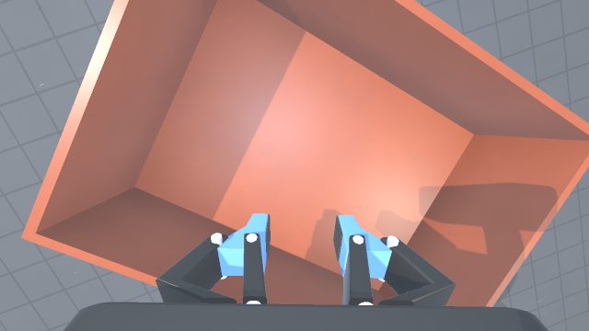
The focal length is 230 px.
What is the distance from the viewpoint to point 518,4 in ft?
0.596

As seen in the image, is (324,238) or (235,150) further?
(324,238)

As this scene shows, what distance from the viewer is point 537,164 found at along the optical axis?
0.141 metres

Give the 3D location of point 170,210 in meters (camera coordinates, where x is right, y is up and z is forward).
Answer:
(-0.089, -0.032, 0.169)

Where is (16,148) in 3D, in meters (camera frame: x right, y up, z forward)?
(-0.195, 0.012, 0.164)

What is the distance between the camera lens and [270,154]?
0.589ft

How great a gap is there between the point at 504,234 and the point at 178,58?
0.740 feet

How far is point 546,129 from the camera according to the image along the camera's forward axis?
0.438 feet

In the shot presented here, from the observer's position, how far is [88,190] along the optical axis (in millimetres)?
122

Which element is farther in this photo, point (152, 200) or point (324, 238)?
point (324, 238)

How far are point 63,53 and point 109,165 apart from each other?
0.313 feet

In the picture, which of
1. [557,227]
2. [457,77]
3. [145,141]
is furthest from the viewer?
[557,227]

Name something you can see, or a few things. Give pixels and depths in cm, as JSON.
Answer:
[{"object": "bin", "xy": [305, 144], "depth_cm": 18.1}]

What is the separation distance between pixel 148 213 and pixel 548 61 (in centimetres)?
32.9

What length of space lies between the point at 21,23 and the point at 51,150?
0.083 meters

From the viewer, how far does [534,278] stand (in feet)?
0.758

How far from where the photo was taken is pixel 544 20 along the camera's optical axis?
18.6cm

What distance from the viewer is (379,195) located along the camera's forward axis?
195 millimetres
